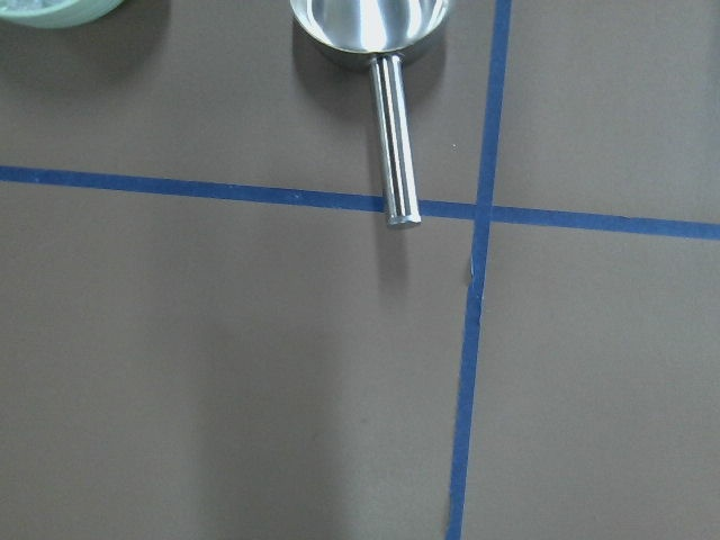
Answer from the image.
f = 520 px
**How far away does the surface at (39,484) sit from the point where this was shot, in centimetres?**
33.6

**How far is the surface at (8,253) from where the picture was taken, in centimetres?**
33.6

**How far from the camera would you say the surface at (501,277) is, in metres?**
0.326

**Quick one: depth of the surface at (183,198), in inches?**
13.1

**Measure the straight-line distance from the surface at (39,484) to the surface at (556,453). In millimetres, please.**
332

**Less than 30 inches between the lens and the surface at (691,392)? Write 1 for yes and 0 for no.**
1

